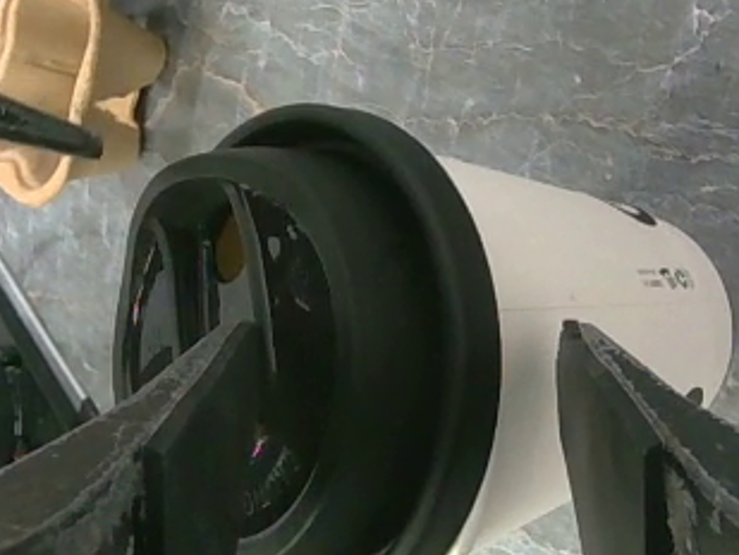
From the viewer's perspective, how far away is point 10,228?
538 mm

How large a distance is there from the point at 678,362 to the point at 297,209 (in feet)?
0.330

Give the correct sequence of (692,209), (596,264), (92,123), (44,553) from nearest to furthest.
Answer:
(44,553) < (596,264) < (692,209) < (92,123)

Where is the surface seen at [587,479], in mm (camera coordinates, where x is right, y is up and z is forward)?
(30, -28, 129)

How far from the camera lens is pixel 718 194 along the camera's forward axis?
0.743ft

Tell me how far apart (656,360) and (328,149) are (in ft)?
0.270

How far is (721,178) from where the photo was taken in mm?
226

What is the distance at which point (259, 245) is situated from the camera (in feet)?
0.480

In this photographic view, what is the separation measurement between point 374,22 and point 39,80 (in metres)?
0.201

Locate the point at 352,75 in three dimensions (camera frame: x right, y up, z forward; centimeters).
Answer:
(-0.6, 7.1, 32.4)

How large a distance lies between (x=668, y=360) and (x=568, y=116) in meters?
0.090

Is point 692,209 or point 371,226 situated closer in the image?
point 371,226

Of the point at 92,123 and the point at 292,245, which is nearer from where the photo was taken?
the point at 292,245

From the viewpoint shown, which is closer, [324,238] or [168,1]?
[324,238]

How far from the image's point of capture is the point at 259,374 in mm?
147

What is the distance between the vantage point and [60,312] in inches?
19.39

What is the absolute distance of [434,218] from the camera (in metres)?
0.140

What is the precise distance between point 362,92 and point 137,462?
0.242 m

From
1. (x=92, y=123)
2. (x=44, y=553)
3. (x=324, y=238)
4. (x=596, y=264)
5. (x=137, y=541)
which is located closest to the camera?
(x=44, y=553)

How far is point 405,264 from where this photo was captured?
140mm

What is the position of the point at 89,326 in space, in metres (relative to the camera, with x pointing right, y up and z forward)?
(-0.136, -0.023, 0.468)

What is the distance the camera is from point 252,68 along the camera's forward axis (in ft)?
1.202

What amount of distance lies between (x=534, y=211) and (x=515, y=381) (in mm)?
38
